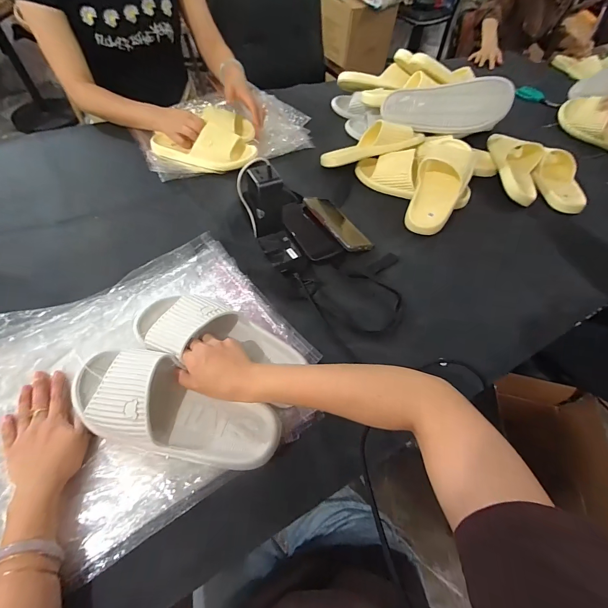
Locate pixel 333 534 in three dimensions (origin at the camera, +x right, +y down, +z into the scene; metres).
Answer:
(0.050, 0.395, 0.539)

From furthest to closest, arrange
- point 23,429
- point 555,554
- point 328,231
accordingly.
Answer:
point 328,231, point 23,429, point 555,554

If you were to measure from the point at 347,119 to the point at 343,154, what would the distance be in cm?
23.4

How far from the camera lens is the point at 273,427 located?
39.4cm

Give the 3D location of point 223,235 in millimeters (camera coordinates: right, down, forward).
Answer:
(-144, -122, 559)

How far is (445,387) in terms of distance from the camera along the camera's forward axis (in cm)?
31.2

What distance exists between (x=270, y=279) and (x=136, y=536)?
1.264 feet

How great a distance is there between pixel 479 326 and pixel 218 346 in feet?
1.290

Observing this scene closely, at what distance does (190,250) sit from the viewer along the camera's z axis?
53.6cm

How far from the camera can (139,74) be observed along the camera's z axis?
868 millimetres

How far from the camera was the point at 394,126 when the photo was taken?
72.8 cm

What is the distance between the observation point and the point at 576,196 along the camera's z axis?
2.420 ft

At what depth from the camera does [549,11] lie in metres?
1.528

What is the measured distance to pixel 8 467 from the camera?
374mm

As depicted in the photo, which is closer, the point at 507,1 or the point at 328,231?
the point at 328,231

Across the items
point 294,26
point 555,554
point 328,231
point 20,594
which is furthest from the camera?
point 294,26

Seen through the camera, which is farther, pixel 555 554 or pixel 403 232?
pixel 403 232

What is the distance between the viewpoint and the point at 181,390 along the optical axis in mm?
427

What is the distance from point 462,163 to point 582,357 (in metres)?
0.743

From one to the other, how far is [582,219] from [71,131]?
4.535 ft

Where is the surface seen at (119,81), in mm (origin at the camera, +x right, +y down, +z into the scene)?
(-501, -603, 853)

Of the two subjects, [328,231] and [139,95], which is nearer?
[328,231]

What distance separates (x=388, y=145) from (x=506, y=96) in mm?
268
